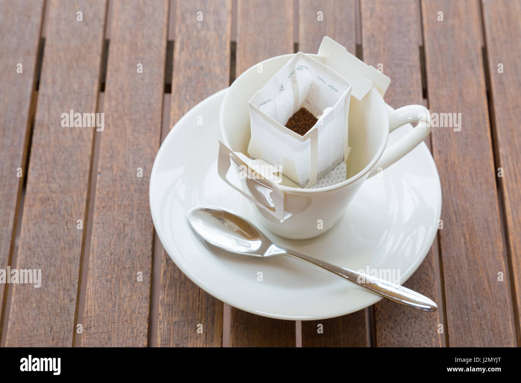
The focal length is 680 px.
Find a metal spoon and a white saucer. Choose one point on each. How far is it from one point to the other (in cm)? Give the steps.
Metal spoon: at (261, 246), depth ≈ 34.0 cm
White saucer: at (289, 281), depth ≈ 33.4 cm
Difference in the image plane ≈ 2.2 cm
Depth difference = 34.0 - 33.4 = 0.6 cm
Distance = √(difference in the image plane² + depth difference²) = √(2.2² + 0.6²) = 2.3 cm
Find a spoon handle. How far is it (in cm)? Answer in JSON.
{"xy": [371, 284], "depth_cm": 32.6}
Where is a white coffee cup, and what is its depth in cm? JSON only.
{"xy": [359, 160], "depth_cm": 33.8}
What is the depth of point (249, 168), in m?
0.295
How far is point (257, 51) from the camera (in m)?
0.415
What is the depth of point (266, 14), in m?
0.424
